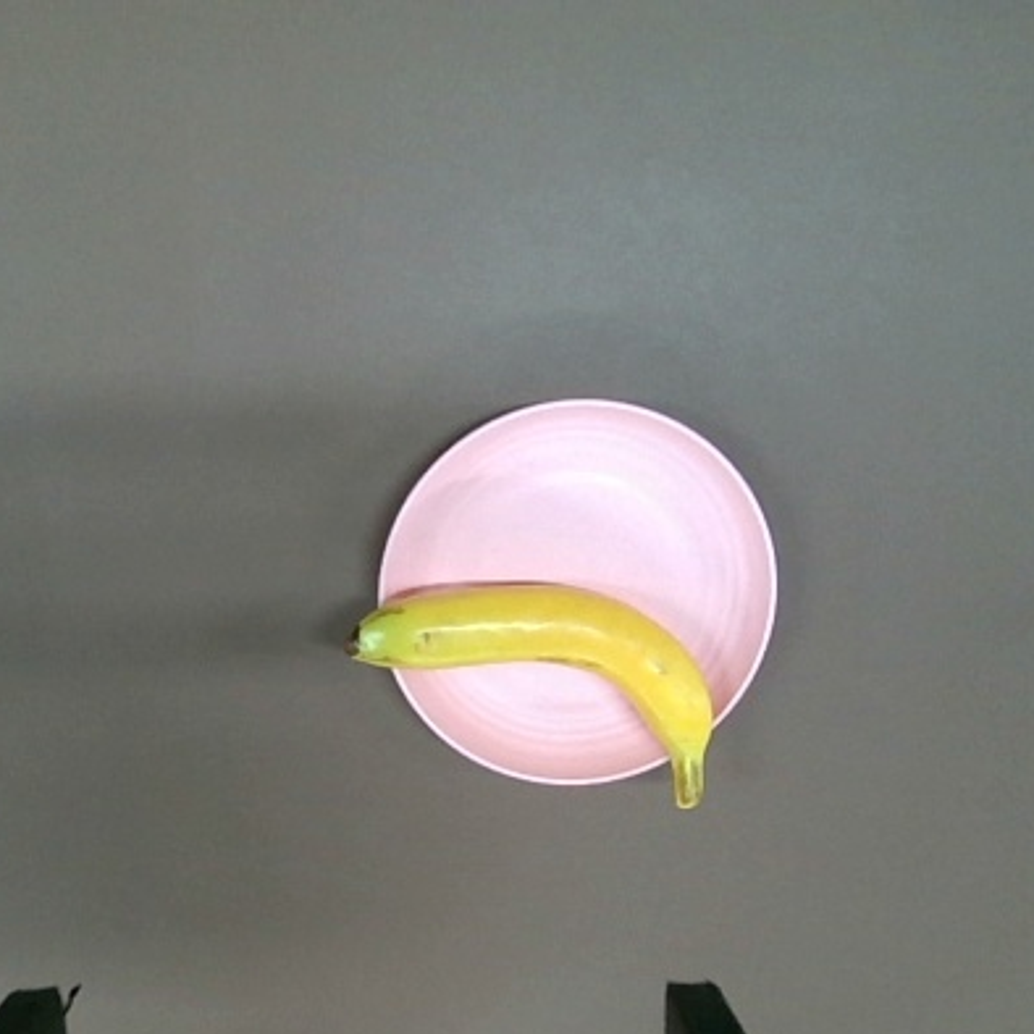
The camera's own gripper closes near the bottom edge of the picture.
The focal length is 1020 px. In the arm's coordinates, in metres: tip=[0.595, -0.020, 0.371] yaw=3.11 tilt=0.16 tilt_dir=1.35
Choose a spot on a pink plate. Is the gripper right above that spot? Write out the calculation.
Pink plate: pixel (581, 492)
Going straight down, the gripper lands at: (425, 561)
Error right in the picture: about 0.078 m
Error up in the picture: about 0.033 m
Picture right, in the arm's axes = (cos(yaw), sin(yaw)) = (cos(3.11), sin(3.11)) = (-1.000, 0.032)
Picture up, in the arm's axes = (-sin(yaw), cos(yaw)) = (-0.032, -1.000)
Move = error right * picture right + error up * picture up = 0.078 * (-1.000, 0.032) + 0.033 * (-0.032, -1.000) = (-0.079, -0.031) m
New position = tip + move = (0.595, -0.020) + (-0.079, -0.031) = (0.516, -0.051) m
Distance to move = sqrt((-0.079)^2 + (-0.031)^2) = 0.085 m
Lined up (within 0.02 m)? 0.085 >= 0.02, so no
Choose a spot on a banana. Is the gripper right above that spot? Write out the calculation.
Banana: pixel (499, 623)
Going straight down, the gripper lands at: (425, 561)
Error right in the picture: about 0.036 m
Error up in the picture: about -0.025 m
Picture right, in the arm's axes = (cos(yaw), sin(yaw)) = (cos(3.11), sin(3.11)) = (-1.000, 0.032)
Picture up, in the arm's axes = (-sin(yaw), cos(yaw)) = (-0.032, -1.000)
Move = error right * picture right + error up * picture up = 0.036 * (-1.000, 0.032) + (-0.025) * (-0.032, -1.000) = (-0.035, 0.026) m
New position = tip + move = (0.595, -0.020) + (-0.035, 0.026) = (0.560, 0.006) m
Distance to move = sqrt((-0.035)^2 + 0.026^2) = 0.044 m
Lined up (within 0.02 m)? 0.044 >= 0.02, so no
